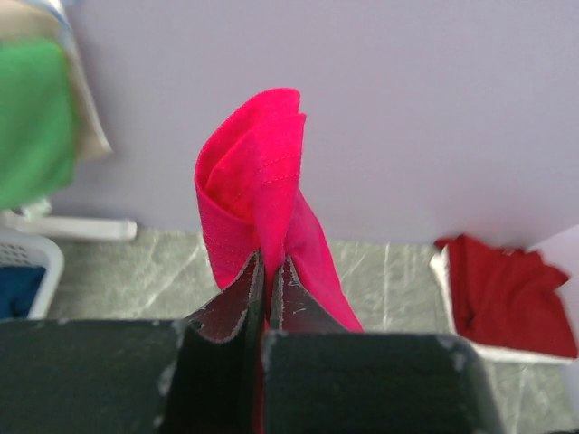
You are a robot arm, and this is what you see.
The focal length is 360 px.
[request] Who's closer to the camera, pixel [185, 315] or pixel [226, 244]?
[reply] Pixel [226, 244].
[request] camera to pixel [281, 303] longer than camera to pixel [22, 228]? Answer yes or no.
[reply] No.
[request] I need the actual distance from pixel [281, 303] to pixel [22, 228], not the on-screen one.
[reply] 51.5 centimetres.
